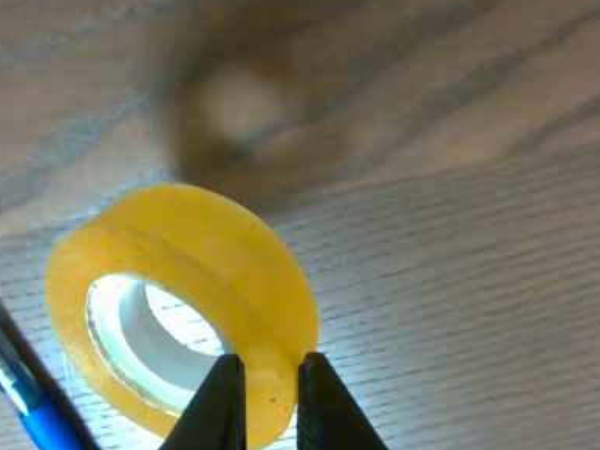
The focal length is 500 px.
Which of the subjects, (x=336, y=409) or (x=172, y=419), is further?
(x=172, y=419)

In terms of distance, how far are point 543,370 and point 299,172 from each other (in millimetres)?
112

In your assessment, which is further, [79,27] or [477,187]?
[477,187]

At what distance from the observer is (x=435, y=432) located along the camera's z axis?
0.188m

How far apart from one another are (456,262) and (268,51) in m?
0.089

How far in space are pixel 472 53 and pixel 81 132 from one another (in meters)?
0.116

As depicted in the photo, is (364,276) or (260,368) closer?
(260,368)

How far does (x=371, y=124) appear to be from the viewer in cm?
14.9

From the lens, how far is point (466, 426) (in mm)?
187

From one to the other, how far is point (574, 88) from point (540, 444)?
0.128 m

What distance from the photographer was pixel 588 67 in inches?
5.79

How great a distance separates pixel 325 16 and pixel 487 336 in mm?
117

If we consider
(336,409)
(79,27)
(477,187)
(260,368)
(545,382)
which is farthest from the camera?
(545,382)

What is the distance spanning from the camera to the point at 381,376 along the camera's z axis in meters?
0.178

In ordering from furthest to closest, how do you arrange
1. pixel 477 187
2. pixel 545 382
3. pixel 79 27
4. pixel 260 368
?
pixel 545 382 > pixel 477 187 > pixel 79 27 > pixel 260 368

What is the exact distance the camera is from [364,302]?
6.62 inches

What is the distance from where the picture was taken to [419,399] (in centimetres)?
18.3

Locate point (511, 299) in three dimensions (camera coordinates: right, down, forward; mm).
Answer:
(70, 24, 171)

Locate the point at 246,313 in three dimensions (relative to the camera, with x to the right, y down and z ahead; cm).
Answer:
(-1.1, 1.8, 10.1)

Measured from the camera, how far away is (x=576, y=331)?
177 mm

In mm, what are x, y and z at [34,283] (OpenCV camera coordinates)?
(-87, 19, 160)

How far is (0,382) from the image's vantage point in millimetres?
161

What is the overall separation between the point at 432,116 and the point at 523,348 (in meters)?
0.088
